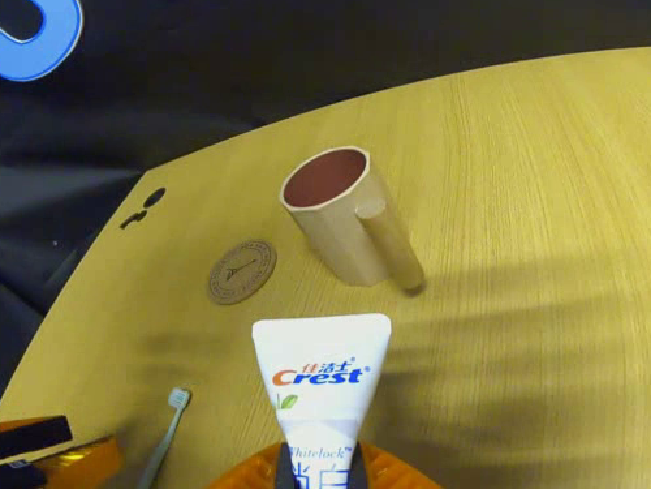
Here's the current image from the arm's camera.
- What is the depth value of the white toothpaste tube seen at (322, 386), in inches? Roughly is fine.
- That's 6 in.
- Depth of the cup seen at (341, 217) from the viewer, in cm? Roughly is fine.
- I'd say 29 cm.
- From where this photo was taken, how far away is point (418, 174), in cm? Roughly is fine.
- 42 cm or so.
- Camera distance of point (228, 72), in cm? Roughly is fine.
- Roughly 58 cm from the viewpoint.
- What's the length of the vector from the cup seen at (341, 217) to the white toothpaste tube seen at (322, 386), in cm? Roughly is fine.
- Just about 17 cm.
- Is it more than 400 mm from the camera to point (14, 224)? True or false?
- True.
